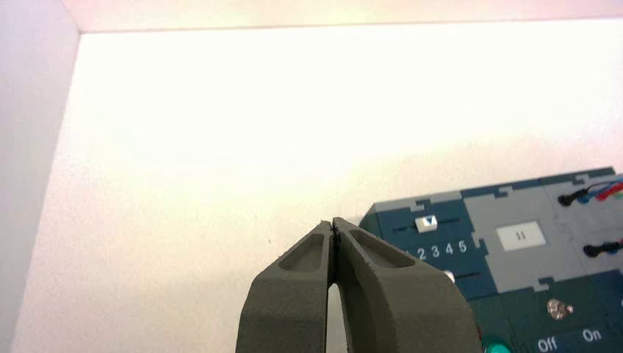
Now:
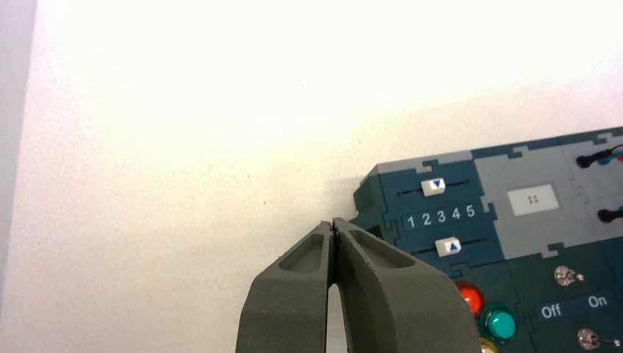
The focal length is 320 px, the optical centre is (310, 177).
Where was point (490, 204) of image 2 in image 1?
[480, 239]
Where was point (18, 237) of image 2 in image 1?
[36, 275]
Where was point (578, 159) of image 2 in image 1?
[559, 198]
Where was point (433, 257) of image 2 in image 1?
hidden
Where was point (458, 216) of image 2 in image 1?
[451, 251]
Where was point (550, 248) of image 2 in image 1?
[541, 282]
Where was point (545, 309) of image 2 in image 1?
[541, 342]
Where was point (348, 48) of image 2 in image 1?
[346, 102]
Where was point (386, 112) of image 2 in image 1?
[382, 157]
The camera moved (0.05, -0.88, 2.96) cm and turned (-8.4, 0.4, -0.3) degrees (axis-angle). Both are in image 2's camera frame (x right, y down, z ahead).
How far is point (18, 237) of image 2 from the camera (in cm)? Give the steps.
Match in image 1: (36, 275)
Lens distortion: small
Corrected for the turn = (36, 275) rotated by (8.4, -0.4, 0.3) degrees = (41, 225)
Shift in x = 41 - 18 = 23 px
Pixels from centre = 41 - 310 = -269 px
Depth = (focal length * move right - pixels from centre * move ahead) / shift = (320 * 0.05 - (-269) * 2.96) / 23 = (16 - (-796.24)) / 23 = 812.24 / 23 = 35.3 cm
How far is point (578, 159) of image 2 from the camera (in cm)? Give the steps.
Match in image 1: (559, 198)
Lens distortion: small
Corrected for the turn = (559, 198) rotated by (8.4, -0.4, 0.3) degrees = (556, 152)
Shift in x = 556 - 578 = -22 px
Pixels from centre = 556 - 310 = 246 px
Depth = (focal length * move right - pixels from centre * move ahead) / shift = (320 * 0.05 - 246 * 2.96) / (-22) = (16 - 728.16) / (-22) = -712.16 / (-22) = 32.4 cm
